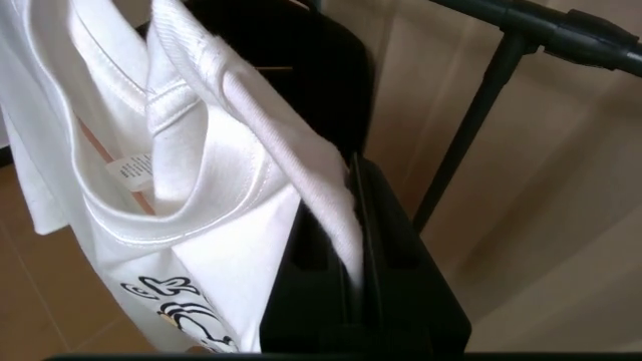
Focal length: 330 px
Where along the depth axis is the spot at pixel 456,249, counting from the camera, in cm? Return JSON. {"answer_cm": 70.1}
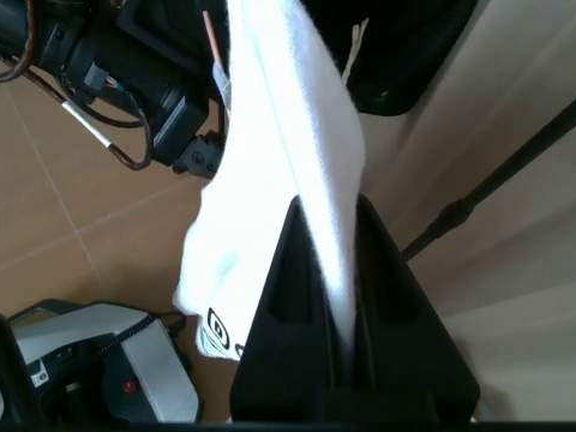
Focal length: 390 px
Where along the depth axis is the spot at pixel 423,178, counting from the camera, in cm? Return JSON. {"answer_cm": 90.0}
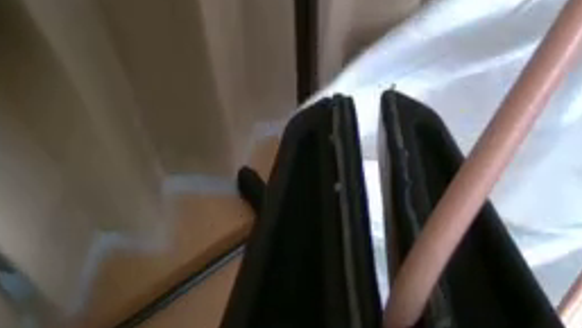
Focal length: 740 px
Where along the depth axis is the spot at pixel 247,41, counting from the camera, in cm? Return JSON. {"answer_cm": 103.9}
